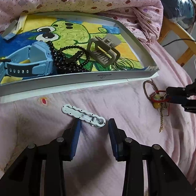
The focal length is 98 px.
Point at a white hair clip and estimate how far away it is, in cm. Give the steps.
Pixel: (83, 113)
Endpoints: (62, 107), (105, 124)
Size in the image = sqrt((105 - 62)^2 + (124 - 107)^2) = 46 px
True size ≈ 5.8 cm
Depth = focal length * true size / size in the image = 98 * 5.8 / 46 = 12.4 cm
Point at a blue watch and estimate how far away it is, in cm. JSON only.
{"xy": [29, 63], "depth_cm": 8.9}
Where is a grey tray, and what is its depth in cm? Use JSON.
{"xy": [76, 80], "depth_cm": 12.9}
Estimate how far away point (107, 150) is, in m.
0.11
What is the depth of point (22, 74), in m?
0.09
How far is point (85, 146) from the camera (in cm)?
10.2
